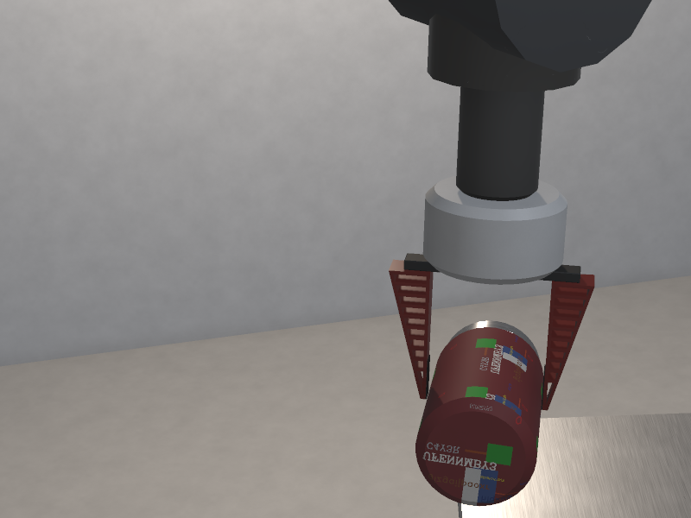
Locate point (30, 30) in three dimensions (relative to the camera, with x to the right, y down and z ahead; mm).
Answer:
(-709, -515, 3080)

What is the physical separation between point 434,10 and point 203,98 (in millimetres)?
2520

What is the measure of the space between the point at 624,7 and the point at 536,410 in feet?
0.784

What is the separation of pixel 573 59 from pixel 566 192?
280.0cm

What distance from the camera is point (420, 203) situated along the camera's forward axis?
341.5 centimetres

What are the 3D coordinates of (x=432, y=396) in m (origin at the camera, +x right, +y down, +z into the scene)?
(0.051, 0.081, 0.799)

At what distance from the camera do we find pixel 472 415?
0.762m

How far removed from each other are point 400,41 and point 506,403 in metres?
2.543

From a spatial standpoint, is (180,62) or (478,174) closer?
(478,174)

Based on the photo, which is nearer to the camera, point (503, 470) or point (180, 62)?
point (503, 470)

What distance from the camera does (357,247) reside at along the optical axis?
11.267 feet

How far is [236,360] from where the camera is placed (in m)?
3.354

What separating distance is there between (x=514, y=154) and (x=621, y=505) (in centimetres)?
57.7

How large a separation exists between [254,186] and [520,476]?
2.589 metres

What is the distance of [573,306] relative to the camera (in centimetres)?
79.0

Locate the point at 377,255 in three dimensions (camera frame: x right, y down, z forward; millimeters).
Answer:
(80, -10, 3452)

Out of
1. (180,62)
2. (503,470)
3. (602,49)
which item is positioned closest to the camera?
(602,49)

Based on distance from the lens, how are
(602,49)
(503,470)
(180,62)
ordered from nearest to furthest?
(602,49)
(503,470)
(180,62)

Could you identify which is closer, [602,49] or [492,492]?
[602,49]

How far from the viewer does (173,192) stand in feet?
10.804

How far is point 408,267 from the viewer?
0.802m

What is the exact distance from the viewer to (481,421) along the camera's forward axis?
2.501ft

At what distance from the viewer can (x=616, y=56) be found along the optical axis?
334.6cm
